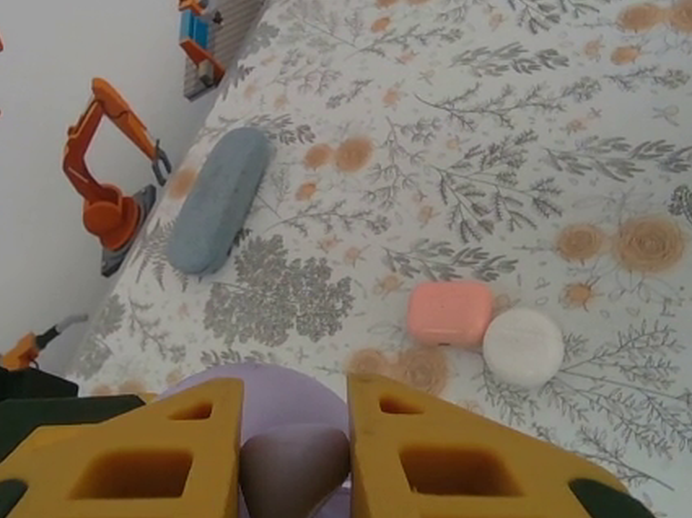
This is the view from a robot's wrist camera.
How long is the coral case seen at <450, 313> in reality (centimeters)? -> 5.9 centimeters
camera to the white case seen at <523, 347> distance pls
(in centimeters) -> 39.8 centimeters
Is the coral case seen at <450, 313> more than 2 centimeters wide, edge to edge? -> yes
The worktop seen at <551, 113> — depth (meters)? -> 0.501 meters
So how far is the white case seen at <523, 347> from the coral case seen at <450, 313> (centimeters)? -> 5.4 centimeters
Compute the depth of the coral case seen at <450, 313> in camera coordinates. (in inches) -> 17.2 inches
